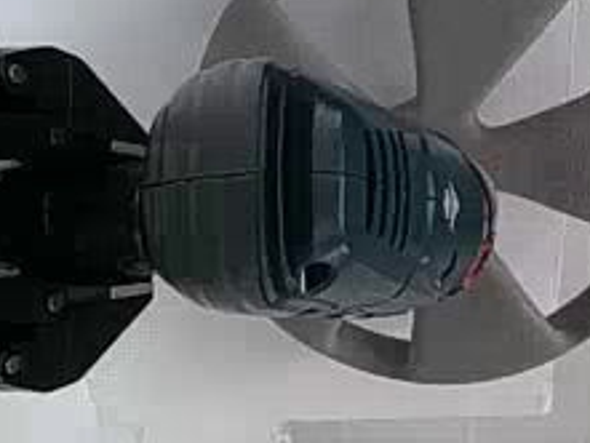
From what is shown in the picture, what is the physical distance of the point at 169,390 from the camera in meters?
0.512

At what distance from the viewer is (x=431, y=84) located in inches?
12.30

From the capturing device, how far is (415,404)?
1.579 ft

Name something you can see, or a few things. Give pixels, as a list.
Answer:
- drill (345, 185)

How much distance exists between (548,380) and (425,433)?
2.591ft

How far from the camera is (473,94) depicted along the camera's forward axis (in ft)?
1.010

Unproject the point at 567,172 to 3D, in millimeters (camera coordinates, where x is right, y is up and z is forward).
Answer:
(149, 27, 297)

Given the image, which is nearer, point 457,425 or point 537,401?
point 537,401

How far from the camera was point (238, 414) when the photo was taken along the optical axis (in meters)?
0.513

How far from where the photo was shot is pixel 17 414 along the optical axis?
1.440ft

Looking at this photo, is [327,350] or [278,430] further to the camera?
[278,430]

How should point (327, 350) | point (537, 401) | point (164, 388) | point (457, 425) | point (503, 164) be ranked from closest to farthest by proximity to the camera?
point (503, 164)
point (327, 350)
point (537, 401)
point (164, 388)
point (457, 425)

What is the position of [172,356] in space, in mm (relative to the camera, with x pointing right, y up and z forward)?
(-99, -112, 499)

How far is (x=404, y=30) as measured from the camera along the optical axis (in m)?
0.383

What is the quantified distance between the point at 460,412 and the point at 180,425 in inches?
9.64

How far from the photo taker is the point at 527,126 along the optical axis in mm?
306

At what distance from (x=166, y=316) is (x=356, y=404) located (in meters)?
0.174

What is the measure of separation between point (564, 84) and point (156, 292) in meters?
0.345
